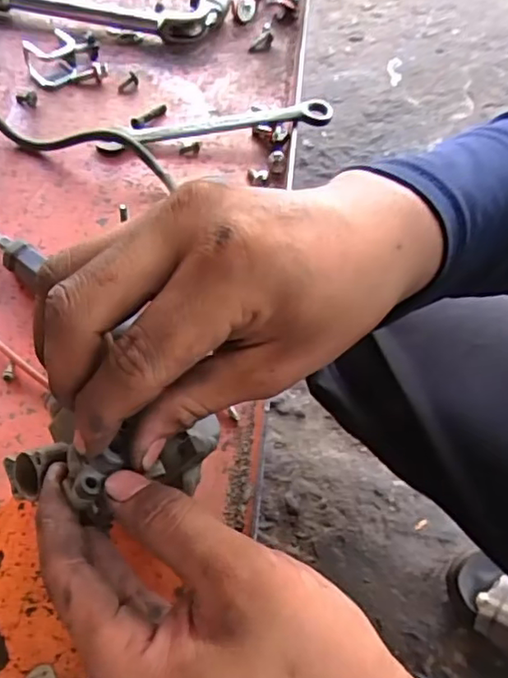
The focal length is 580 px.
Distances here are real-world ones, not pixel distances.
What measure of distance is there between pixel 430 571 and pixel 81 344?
65.7 cm

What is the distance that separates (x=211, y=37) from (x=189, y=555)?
44.4 cm

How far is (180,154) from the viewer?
423 mm

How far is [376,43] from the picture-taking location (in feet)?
4.22

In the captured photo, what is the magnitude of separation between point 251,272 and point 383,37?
1.27 m

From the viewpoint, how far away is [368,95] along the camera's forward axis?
3.888 ft

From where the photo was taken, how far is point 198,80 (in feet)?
1.54

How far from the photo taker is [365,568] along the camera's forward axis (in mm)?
714

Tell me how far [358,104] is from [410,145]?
0.13m

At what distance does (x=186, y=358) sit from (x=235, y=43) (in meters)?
0.40

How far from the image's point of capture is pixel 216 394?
8.07 inches

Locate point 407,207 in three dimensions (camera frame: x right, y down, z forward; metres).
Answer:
(0.051, -0.044, 0.236)

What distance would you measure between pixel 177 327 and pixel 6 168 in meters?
0.29

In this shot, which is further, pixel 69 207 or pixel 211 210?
pixel 69 207

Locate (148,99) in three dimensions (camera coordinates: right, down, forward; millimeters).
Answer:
(-84, -173, 453)

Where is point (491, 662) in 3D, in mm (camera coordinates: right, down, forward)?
(253, 363, 673)

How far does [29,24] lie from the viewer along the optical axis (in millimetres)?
488

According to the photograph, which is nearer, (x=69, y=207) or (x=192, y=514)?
(x=192, y=514)

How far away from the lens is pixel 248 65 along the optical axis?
1.596ft

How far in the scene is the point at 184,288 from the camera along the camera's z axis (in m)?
0.17
